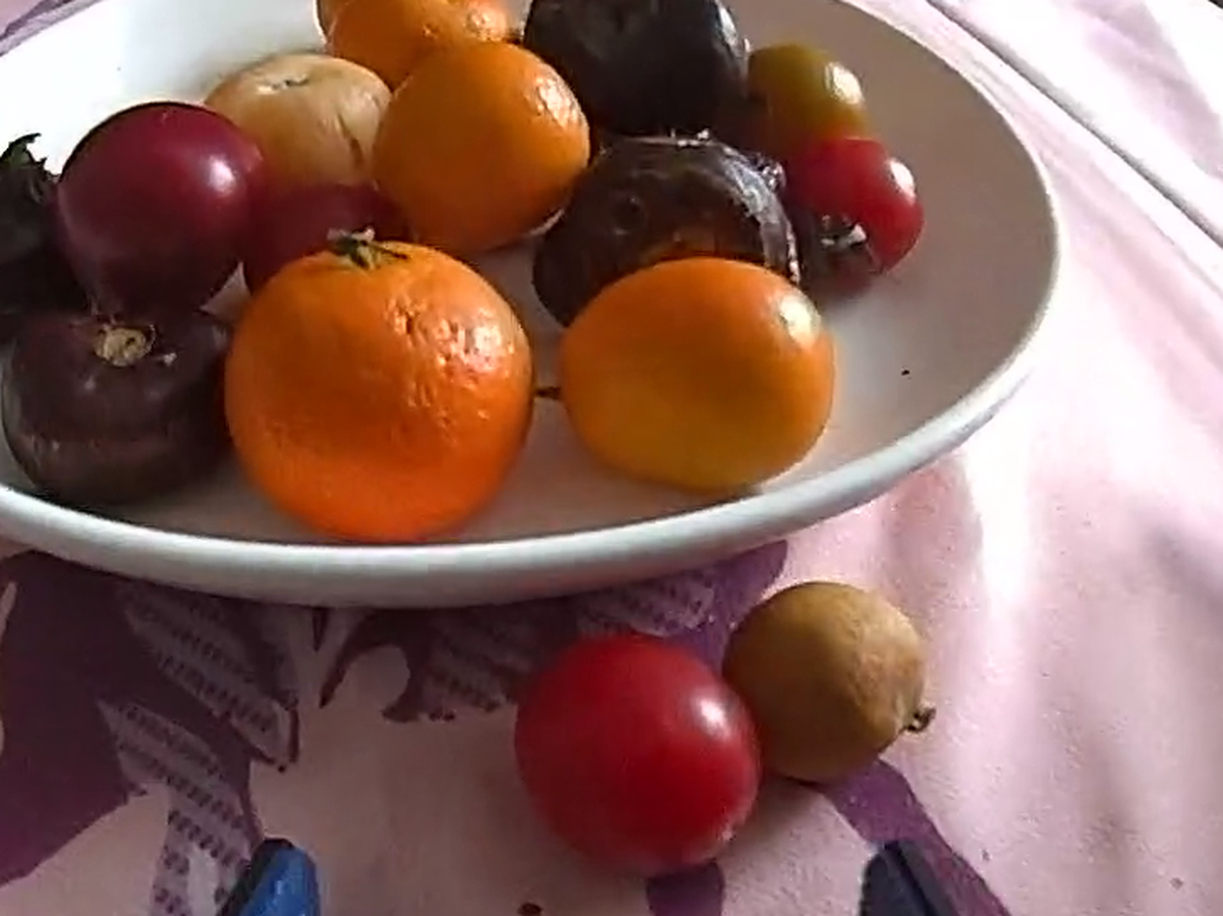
Across, is the red tomato at pixel [634, 751] bigger than 6 cm?
no
closer one? the dark brown fruit at pixel [644, 204] / the white plate
the dark brown fruit
Give an estimate of the distance between the red tomato at pixel [634, 751] and the dark brown fruit at pixel [644, 204].
I get 9.0 cm.
